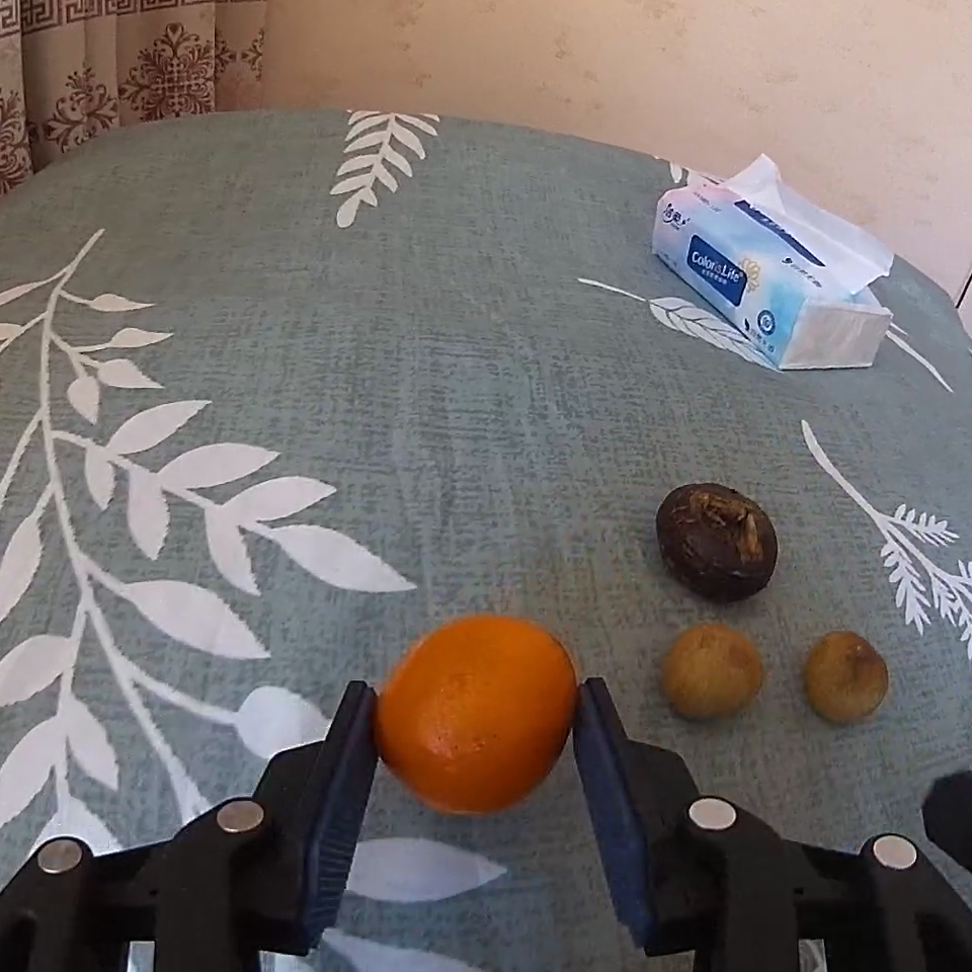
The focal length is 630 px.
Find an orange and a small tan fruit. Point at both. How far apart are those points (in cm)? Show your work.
Orange: at (473, 712), depth ≈ 10.5 cm
Small tan fruit: at (710, 666), depth ≈ 14.5 cm
Difference in the image plane ≈ 5.9 cm
Depth difference = 14.5 - 10.5 = 4.0 cm
Total distance = sqrt(difference in the image plane^2 + depth difference^2) = sqrt(5.9^2 + 4.0^2) = 7.1 cm
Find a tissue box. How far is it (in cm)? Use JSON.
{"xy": [754, 273], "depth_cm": 26.9}
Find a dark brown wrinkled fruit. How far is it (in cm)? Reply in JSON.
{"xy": [715, 539], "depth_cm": 17.4}
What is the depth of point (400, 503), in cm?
18.7
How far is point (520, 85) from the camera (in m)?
0.811
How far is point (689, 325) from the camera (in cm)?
28.6
